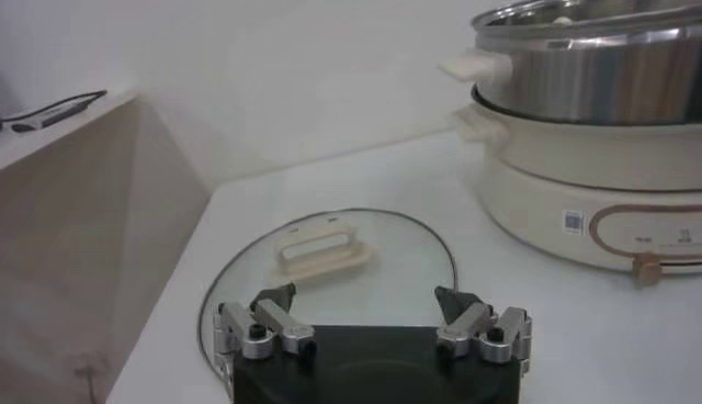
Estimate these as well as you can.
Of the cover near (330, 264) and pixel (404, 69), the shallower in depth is the cover near (330, 264).
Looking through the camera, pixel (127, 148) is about 26 inches away.
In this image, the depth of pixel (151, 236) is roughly 30 inches.
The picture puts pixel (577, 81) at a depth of 10 inches.
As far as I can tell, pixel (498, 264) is 15 inches from the camera.
